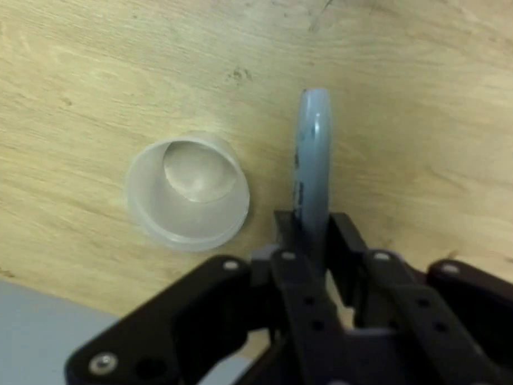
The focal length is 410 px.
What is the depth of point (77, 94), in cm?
43.3
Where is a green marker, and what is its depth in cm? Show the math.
Location: (313, 161)
Opposite edges: (309, 241), (316, 89)
Size in pixels = sqrt((316 - 309)^2 + (241 - 89)^2) = 152 px
Real size ≈ 5.9 cm
Depth = focal length * real size / size in pixels = 410 * 5.9 / 152 = 15.9 cm
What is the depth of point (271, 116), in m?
0.419
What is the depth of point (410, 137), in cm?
41.4
